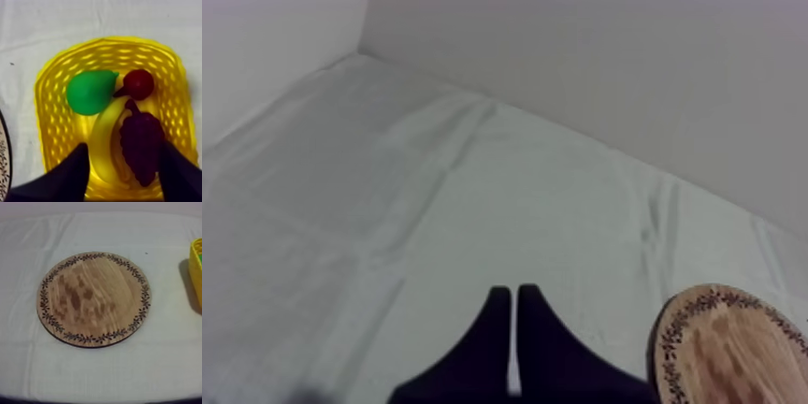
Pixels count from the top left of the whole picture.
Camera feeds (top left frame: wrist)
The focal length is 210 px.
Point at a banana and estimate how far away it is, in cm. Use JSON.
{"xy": [103, 140], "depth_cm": 30.3}
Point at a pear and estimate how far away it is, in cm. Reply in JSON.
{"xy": [90, 92], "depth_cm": 27.8}
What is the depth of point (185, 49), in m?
0.345
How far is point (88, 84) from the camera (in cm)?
27.8
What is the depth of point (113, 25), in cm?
34.9
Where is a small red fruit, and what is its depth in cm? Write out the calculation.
Position in the image: (138, 84)
Edge pixels: (123, 82), (153, 86)
Span in pixels = √((153 - 123)² + (86 - 82)²) = 30 px
Real span ≈ 4.4 cm
Distance = focal length · real span / span in pixels = 210 · 4.4 / 30 = 30.8 cm
